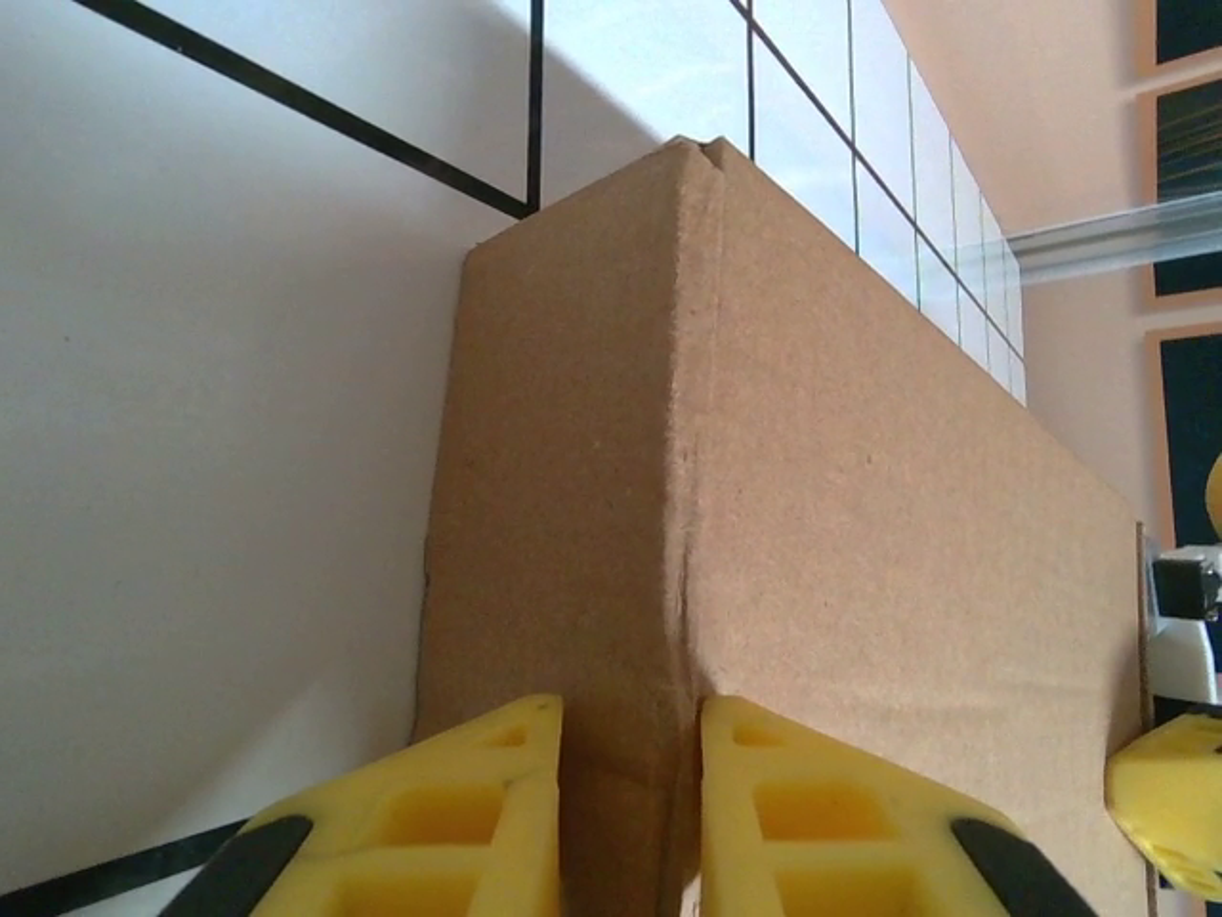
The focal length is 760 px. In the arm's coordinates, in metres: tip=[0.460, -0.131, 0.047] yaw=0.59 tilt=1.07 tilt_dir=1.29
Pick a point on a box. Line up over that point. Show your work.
Box: pixel (860, 497)
Going straight down, the gripper lands at: (441, 709)
Gap right in the image ≈ 0.048 m
Gap up in the image ≈ 0.032 m
Image right, in the arm's axes = (cos(yaw), sin(yaw)) = (cos(0.59), sin(0.59)) = (0.831, 0.556)
Image up, in the arm's axes = (-sin(yaw), cos(yaw)) = (-0.556, 0.831)
Move = gap right × image right + gap up × image up = 0.048 × (0.831, 0.556) + 0.032 × (-0.556, 0.831) = (0.022, 0.053) m
Target = tip + move = (0.460, -0.131) + (0.022, 0.053) = (0.482, -0.078) m
Distance to move = √(0.022² + 0.053²) = 0.057 m
Lined up to begin with (within 0.02 m)? 0.057 ≥ 0.02, so no
